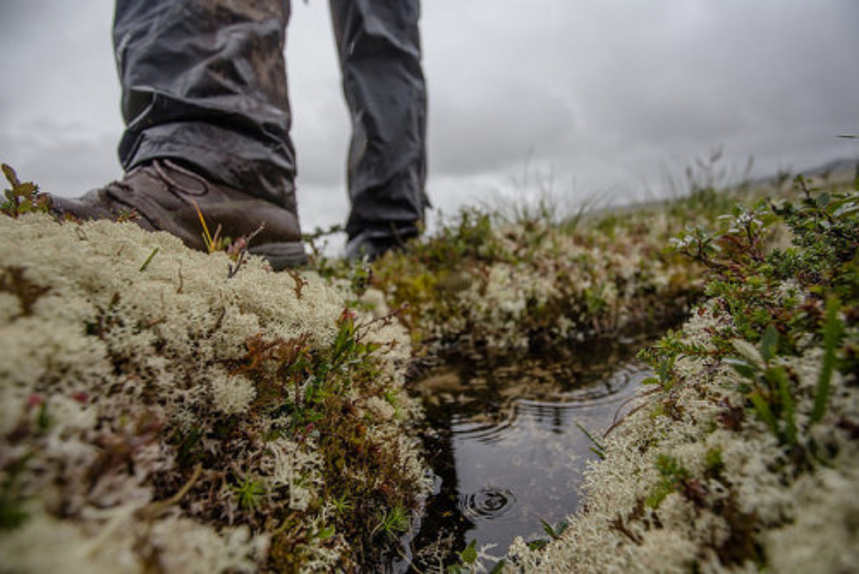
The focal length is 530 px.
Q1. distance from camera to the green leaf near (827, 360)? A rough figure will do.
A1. Roughly 10 inches from the viewpoint.

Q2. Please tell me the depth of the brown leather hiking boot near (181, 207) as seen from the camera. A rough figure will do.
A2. Maybe 21 inches.

